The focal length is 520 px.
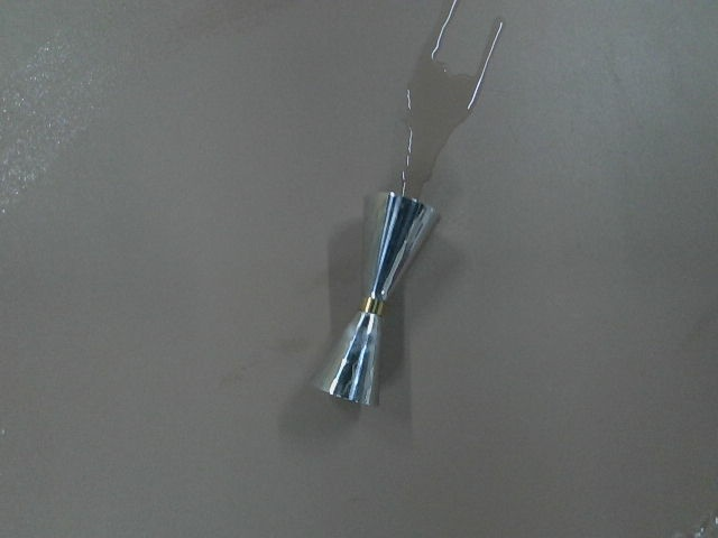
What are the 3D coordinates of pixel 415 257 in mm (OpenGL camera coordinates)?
(34, 9, -319)

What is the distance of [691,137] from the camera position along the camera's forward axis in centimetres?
35.5

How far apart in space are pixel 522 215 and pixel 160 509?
0.283 m

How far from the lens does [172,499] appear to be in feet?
0.986

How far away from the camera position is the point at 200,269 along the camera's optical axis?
1.060 feet

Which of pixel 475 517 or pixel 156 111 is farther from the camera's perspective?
pixel 156 111

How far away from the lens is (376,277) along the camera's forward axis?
0.302m

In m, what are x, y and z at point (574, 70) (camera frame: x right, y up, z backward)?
(0.148, 0.139, -0.358)

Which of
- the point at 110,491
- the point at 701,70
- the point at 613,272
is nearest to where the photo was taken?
the point at 110,491

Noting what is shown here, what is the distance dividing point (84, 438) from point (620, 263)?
1.137 ft

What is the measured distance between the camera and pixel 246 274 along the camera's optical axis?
1.064 ft

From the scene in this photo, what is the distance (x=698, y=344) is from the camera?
1.087 feet

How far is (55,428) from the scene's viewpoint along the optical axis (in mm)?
304

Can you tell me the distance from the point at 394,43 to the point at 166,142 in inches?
6.53

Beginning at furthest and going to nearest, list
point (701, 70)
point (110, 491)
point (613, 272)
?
point (701, 70) > point (613, 272) > point (110, 491)

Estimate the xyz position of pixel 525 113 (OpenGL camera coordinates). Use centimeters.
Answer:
(11.2, 10.7, -35.1)

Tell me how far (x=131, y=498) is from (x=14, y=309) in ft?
0.437

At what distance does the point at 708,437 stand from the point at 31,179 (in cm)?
45.2

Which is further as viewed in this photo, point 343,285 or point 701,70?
point 701,70

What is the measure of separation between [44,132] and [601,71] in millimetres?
373

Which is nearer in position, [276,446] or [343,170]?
[276,446]

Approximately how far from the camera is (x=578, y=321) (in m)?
0.330

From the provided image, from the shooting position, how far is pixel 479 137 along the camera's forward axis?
347 mm
